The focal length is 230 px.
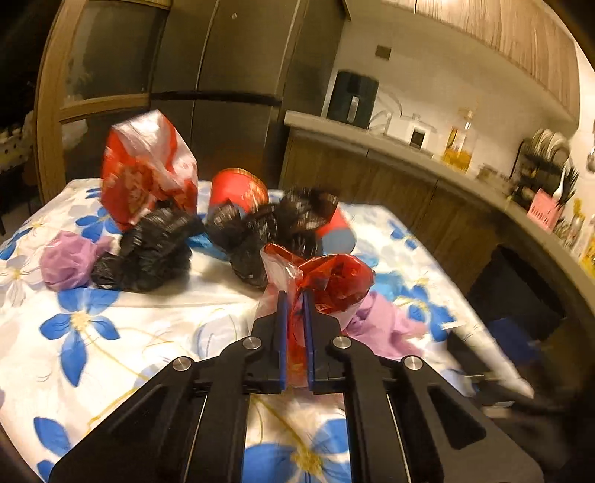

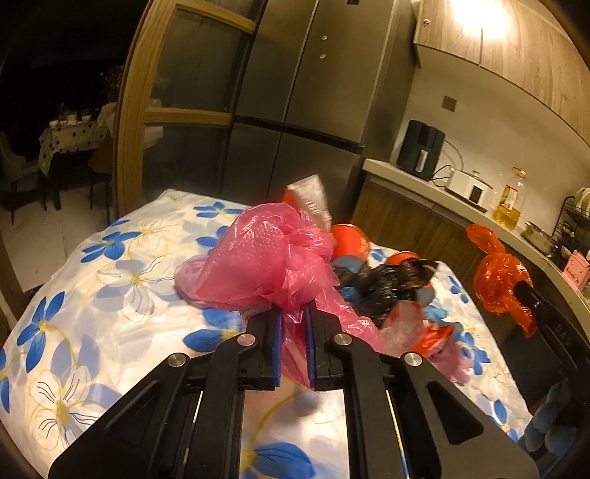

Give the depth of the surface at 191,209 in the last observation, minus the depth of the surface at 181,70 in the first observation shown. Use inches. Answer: -10.6 in.
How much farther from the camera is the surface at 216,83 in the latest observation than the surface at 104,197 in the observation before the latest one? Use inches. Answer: 32.9 in.
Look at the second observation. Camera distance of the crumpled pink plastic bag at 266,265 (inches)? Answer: ~3.9 in.
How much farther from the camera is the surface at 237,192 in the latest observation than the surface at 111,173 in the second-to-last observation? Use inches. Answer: 40.9 in.
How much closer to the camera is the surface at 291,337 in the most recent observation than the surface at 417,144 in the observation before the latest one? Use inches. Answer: 29.8 in.
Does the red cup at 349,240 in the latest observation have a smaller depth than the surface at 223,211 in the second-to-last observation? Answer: Nope.
